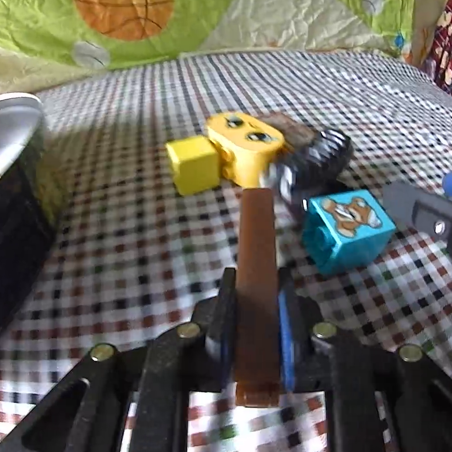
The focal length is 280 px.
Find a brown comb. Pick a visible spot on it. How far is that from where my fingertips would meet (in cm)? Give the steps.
Where the fingertips would meet: pixel (255, 278), depth ≈ 13.1 cm
Brown comb: pixel (257, 296), depth ≈ 10.3 cm
Forward = object depth - fingertip depth = 10.3 - 13.1 = -2.8 cm
Right of the fingertips ≈ 0.0 cm
Down from the fingertips ≈ 0.0 cm
Straight-line distance = sqrt(forward^2 + right^2 + down^2) = sqrt((-2.8)^2 + 0.0^2 + 0.0^2) = 2.8 cm
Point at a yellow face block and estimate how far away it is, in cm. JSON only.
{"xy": [228, 152], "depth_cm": 18.3}
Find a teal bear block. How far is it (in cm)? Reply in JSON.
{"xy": [348, 231], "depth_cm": 13.2}
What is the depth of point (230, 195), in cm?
19.1
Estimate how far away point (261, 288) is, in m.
0.105
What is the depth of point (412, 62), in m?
0.560
